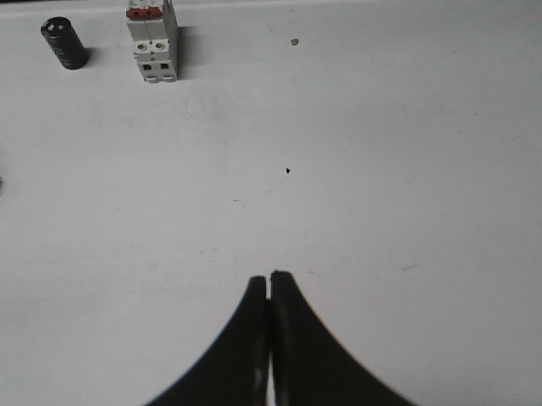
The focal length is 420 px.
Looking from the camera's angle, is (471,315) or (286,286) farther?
(471,315)

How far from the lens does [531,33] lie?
1.560ft

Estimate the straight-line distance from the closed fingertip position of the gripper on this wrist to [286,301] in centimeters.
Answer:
2.2

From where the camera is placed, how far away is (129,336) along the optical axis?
0.331m

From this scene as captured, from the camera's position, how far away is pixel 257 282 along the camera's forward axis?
0.109 metres

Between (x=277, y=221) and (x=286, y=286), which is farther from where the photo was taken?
(x=277, y=221)

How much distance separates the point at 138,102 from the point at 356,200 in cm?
24.5

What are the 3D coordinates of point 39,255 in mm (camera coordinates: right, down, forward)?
(-197, 54, 362)

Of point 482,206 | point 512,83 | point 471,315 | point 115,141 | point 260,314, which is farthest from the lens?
point 512,83

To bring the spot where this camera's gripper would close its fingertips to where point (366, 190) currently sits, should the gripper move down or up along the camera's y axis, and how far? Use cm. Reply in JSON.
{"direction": "up", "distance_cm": 3.4}

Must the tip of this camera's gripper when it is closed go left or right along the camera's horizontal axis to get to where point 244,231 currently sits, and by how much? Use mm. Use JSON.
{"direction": "left", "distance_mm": 24}

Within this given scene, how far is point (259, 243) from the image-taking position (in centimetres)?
36.5

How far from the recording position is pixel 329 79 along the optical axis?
1.471 feet

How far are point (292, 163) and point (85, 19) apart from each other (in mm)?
307

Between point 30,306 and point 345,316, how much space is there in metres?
0.255

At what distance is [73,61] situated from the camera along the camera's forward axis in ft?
1.468

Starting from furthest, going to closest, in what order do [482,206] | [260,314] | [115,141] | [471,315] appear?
[115,141] → [482,206] → [471,315] → [260,314]

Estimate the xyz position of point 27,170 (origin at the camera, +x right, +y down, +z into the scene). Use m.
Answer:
(-0.229, -0.022, 0.401)

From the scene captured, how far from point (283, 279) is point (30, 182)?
366mm

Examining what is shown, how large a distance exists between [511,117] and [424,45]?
0.400 feet

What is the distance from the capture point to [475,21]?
1.587 ft

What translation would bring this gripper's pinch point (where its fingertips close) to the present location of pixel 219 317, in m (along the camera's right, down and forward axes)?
(-0.042, 0.068, 0.220)

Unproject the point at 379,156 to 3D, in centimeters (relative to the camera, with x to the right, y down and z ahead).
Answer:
(10.8, -3.6, 40.4)

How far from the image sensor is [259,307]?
0.304ft

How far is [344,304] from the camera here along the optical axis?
34.0 cm

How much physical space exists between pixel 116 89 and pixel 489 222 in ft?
1.273

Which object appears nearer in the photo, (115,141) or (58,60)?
(115,141)
